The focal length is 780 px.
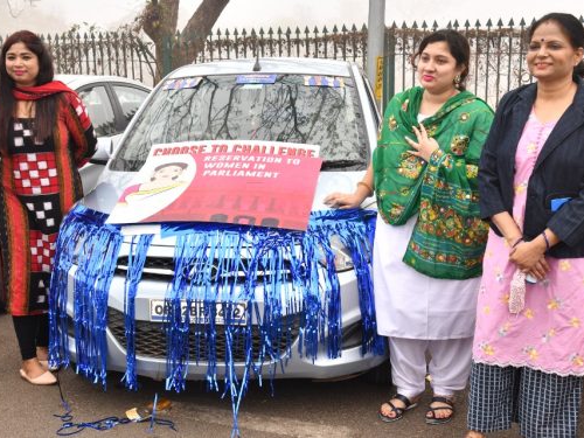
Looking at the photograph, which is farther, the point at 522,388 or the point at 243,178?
the point at 243,178

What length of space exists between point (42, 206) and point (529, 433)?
242 centimetres

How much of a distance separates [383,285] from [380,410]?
66cm

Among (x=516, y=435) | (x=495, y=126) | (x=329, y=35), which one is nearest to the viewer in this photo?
(x=495, y=126)

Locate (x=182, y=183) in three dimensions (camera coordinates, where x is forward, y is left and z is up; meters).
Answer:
(3.66, 0.52, 0.17)

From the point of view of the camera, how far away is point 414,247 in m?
3.22

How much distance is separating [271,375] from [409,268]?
732 millimetres

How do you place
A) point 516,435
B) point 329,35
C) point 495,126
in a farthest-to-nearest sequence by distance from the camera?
point 329,35, point 516,435, point 495,126

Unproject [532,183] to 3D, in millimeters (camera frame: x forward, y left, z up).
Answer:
(2701, -818, 120)

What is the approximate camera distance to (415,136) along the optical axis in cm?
324

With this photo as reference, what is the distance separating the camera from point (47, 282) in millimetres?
3832

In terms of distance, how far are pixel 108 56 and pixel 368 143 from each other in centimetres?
911

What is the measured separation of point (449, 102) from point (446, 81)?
9 cm

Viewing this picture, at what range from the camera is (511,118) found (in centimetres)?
278

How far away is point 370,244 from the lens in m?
3.40

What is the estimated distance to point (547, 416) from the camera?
2838 mm

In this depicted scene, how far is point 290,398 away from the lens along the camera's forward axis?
3699 mm

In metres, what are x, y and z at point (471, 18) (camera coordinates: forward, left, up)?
(58.93, -13.38, 15.03)

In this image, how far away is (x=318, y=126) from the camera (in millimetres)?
4140

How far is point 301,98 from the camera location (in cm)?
433

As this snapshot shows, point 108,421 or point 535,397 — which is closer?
point 535,397

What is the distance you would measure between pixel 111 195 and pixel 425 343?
1.65 meters

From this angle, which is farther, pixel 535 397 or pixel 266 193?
pixel 266 193
